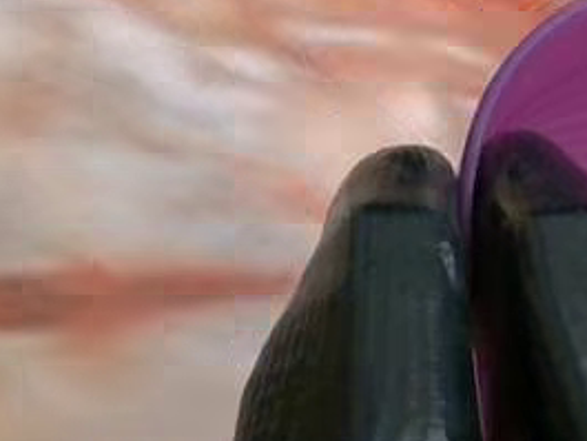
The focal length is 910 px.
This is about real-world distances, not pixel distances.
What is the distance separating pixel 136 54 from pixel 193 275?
0.085 meters

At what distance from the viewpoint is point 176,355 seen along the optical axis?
0.222 metres

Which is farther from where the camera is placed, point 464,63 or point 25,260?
point 464,63

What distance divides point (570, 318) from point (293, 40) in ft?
0.803

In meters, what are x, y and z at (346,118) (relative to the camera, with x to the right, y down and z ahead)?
(0.017, -0.032, 0.279)

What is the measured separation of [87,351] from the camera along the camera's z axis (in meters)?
0.220

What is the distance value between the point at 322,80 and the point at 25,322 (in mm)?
120

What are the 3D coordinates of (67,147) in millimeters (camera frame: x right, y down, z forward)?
(-63, -21, 257)

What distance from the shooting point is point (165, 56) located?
0.285 m

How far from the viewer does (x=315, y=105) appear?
0.281 meters

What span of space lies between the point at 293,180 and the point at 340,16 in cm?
8.0

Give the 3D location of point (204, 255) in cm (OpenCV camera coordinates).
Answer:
(-2.3, 0.9, 24.1)

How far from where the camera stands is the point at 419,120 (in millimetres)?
283

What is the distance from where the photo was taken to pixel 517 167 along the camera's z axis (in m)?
0.086

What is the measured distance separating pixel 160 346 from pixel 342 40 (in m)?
0.130

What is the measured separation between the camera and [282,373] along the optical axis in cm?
6.7

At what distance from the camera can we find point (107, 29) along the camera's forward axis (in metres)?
0.290

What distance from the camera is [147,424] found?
21.1 cm

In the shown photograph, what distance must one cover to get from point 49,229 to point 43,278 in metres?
0.015

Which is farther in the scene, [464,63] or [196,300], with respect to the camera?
[464,63]
